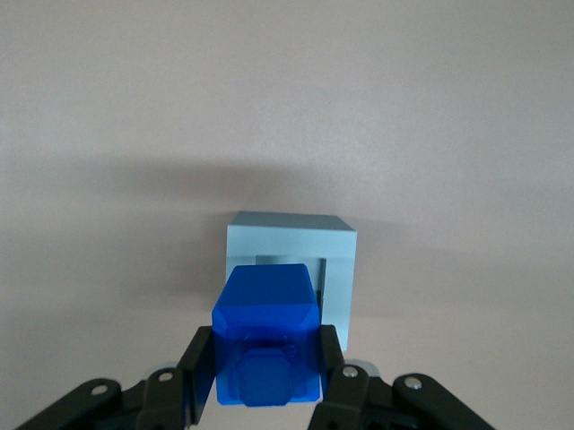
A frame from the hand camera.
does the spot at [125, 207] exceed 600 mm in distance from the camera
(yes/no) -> No.
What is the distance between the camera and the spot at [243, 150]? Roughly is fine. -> 308 mm.
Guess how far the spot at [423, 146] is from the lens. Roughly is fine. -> 315 mm.
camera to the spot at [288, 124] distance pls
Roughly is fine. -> 307 mm.
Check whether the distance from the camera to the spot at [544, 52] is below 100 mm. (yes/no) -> No.
